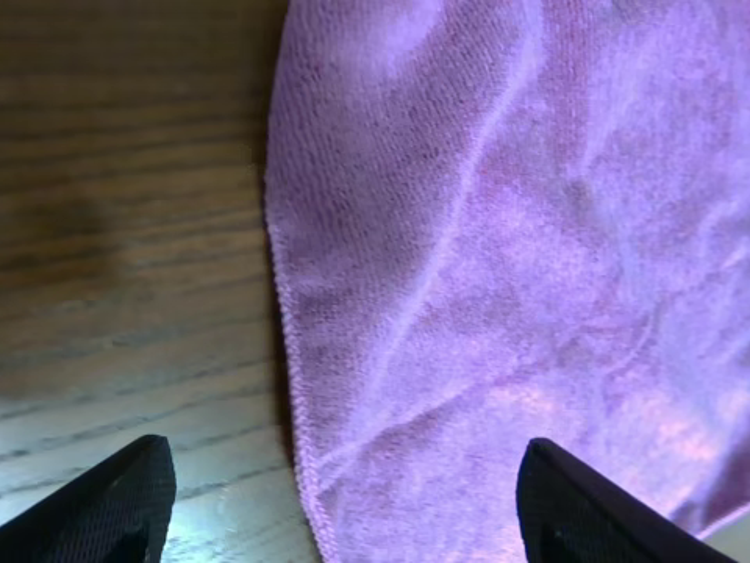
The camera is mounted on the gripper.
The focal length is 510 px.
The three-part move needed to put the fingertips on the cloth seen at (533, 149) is 7.0 centimeters to the right, 3.5 centimeters up and 11.6 centimeters forward.
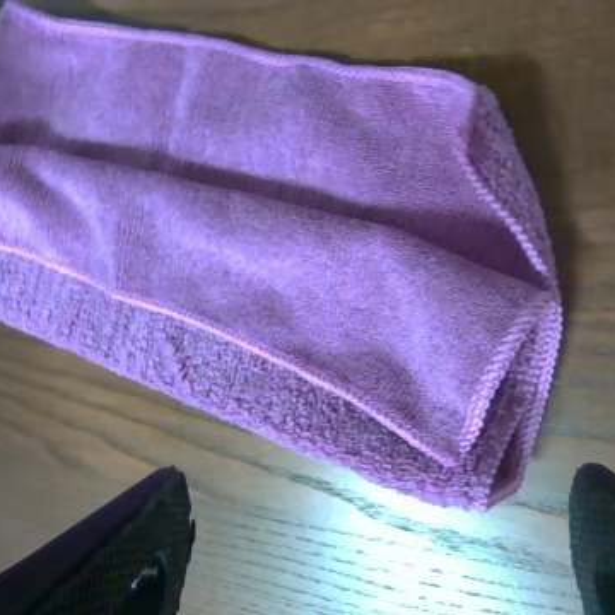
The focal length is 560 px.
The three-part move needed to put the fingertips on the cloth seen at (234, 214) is 5.0 centimeters to the left, 1.8 centimeters up and 12.3 centimeters forward.
